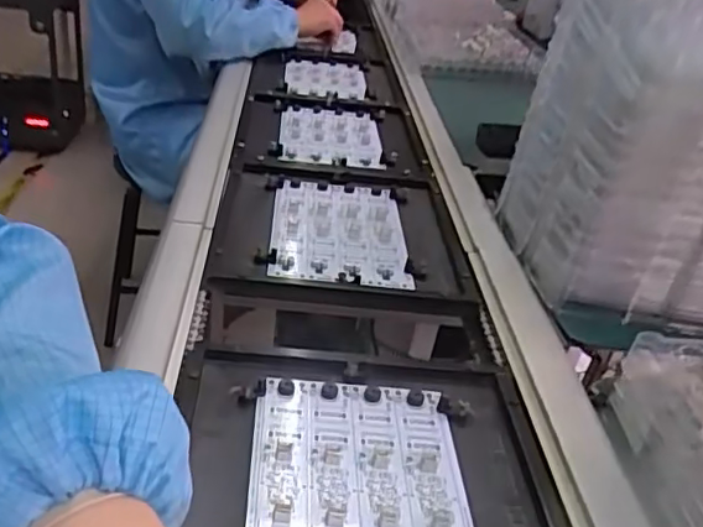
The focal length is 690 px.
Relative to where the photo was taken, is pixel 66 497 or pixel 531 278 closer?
pixel 66 497

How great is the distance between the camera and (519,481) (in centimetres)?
43.6

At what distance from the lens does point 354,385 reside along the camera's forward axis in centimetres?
49.1

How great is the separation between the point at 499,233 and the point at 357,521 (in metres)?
0.430

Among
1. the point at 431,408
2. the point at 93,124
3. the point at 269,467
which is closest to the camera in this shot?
the point at 269,467

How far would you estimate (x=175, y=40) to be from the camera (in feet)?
3.947

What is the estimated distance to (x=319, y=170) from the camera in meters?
0.837

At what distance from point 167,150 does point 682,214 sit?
1.068 meters

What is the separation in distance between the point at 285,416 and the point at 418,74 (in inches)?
37.12

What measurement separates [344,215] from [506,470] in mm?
369

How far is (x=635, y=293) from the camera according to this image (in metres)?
0.605

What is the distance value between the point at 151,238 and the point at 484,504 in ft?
5.469

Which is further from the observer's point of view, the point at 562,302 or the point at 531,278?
the point at 531,278

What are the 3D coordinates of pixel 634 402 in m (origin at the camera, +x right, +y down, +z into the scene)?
(0.185, 0.093, 0.473)

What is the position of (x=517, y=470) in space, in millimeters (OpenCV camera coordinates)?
(106, 133, 445)

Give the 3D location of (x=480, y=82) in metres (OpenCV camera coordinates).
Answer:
(0.225, -0.319, 1.300)

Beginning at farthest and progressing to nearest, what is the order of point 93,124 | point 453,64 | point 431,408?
point 93,124 → point 453,64 → point 431,408

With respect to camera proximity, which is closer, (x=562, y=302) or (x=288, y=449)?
(x=288, y=449)

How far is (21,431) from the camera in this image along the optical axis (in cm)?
22.2

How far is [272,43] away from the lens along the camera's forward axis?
4.267 ft

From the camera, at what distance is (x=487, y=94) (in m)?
1.303

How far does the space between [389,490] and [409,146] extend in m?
0.598

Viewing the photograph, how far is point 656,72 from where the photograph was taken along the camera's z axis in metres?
0.526
